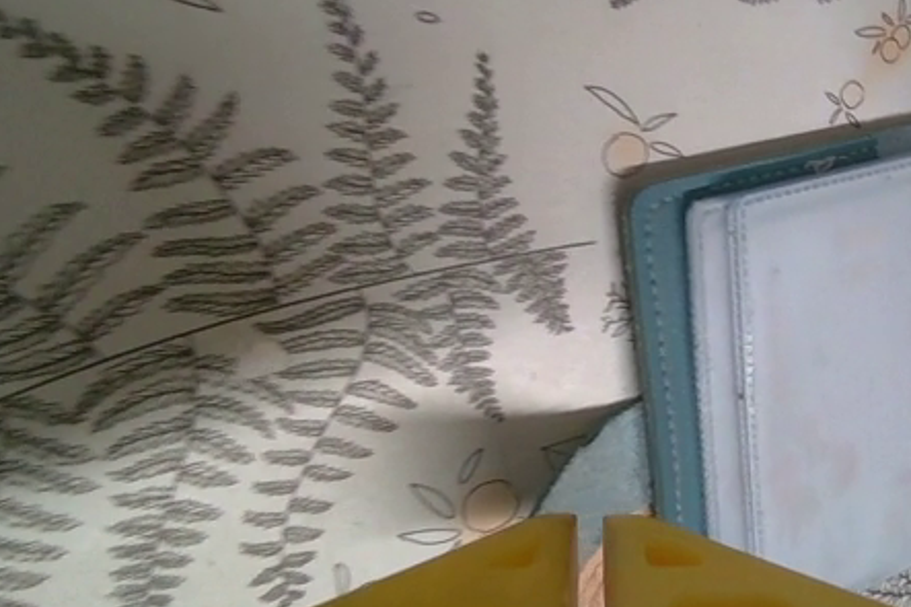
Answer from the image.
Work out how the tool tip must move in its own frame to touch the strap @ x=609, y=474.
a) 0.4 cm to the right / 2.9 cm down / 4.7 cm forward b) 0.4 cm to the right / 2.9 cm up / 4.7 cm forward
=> a
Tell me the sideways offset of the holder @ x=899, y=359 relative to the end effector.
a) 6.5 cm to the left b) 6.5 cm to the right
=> b
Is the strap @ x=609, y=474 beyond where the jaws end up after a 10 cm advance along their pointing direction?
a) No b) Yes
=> a
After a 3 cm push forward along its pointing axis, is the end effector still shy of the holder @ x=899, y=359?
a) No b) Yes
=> b
